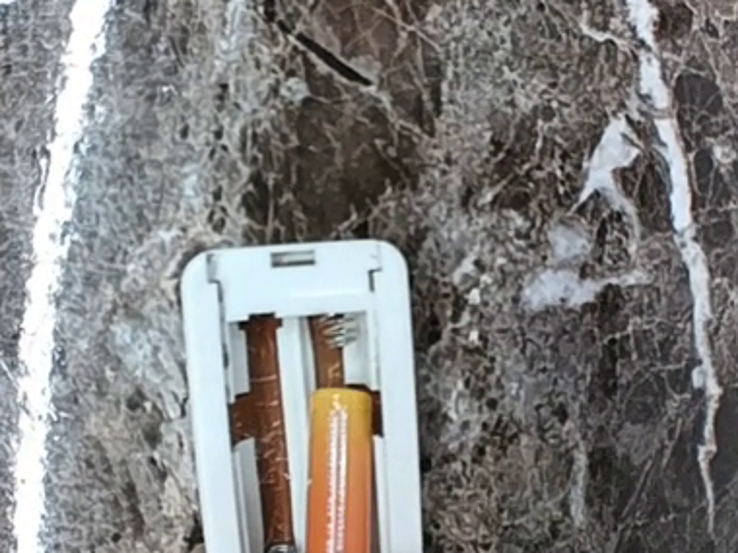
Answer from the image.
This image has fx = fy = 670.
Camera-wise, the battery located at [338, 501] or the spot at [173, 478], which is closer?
the battery located at [338, 501]
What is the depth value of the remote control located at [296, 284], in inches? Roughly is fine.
about 4 inches
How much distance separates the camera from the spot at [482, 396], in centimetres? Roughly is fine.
about 13 centimetres
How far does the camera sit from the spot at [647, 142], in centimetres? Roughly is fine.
about 13 centimetres
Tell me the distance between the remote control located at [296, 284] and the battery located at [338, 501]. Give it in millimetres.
about 34 millimetres
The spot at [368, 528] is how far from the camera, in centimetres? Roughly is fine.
about 10 centimetres
